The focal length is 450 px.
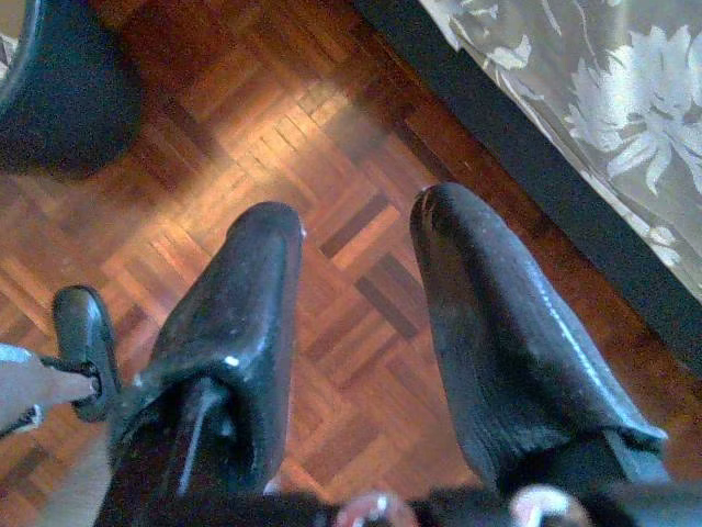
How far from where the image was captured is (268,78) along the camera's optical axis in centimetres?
63.6

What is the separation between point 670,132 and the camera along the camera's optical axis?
344 millimetres

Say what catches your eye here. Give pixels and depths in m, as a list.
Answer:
- grey floral cover (593, 99): 0.380 m

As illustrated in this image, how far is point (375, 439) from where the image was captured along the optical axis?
2.246ft

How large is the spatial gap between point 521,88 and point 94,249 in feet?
1.940

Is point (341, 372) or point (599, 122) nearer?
point (599, 122)

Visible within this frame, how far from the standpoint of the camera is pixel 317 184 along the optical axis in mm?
651

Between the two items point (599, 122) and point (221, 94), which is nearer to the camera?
point (599, 122)

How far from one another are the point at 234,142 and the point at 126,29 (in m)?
0.214

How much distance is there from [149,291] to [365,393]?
14.01 inches

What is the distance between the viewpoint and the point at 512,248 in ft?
0.227

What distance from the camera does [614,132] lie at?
15.05 inches

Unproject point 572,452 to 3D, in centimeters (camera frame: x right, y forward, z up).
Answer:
(3.1, 6.1, -2.7)

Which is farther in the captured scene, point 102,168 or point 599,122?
point 102,168

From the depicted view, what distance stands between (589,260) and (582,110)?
34.0 centimetres

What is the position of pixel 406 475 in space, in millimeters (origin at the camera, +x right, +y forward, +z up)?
(89, 688, -341)

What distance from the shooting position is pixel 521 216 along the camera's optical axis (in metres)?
0.664

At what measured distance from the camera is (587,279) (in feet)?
2.216
